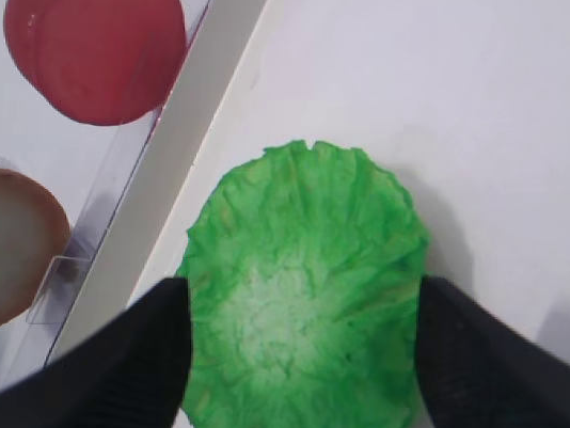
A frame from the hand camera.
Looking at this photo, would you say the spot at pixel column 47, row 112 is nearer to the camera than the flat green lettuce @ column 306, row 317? no
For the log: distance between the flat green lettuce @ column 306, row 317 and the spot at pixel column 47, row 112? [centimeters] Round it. about 30 centimeters
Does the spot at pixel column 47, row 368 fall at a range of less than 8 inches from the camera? yes
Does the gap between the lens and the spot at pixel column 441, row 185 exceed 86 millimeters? yes
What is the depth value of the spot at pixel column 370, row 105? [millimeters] about 215 millimeters
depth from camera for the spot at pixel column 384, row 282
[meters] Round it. about 0.17 meters
